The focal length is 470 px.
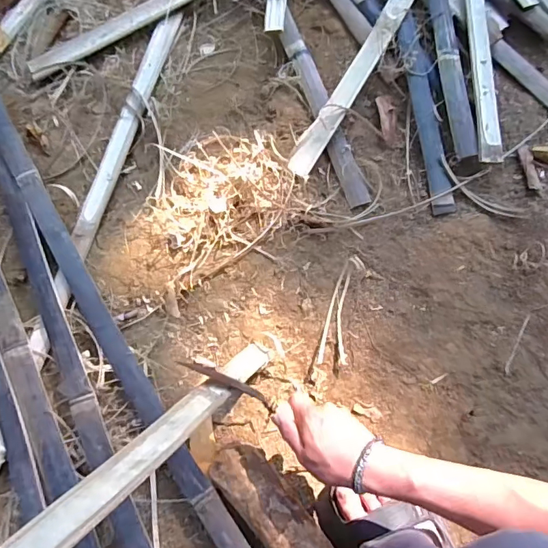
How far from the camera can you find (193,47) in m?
0.78

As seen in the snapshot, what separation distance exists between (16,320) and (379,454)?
1.673 ft

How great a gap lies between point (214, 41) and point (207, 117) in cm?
13.7

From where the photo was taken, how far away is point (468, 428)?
0.61 m

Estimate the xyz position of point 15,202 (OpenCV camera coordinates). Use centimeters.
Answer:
(-37.3, -10.3, 71.3)

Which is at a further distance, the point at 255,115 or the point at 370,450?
the point at 255,115

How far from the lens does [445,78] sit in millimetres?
709

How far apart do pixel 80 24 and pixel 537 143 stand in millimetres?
763

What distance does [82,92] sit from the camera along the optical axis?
78.6cm

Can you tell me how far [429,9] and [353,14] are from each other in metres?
0.12

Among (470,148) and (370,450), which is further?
(470,148)

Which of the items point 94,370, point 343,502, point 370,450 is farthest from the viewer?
point 94,370

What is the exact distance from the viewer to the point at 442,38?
72.4 centimetres

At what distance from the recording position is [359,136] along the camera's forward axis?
0.72 m

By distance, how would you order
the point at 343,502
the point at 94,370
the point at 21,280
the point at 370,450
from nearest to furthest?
1. the point at 370,450
2. the point at 343,502
3. the point at 94,370
4. the point at 21,280

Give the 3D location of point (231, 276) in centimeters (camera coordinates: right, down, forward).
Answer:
(-5.9, 0.4, 67.5)

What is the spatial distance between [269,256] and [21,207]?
0.37m

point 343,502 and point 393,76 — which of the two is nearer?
point 343,502

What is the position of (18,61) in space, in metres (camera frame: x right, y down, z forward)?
(-0.419, -0.349, 0.816)

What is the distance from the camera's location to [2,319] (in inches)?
26.04

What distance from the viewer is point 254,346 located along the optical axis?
64.2cm

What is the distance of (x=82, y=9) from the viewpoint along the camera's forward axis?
81.5cm

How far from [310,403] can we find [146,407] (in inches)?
8.87
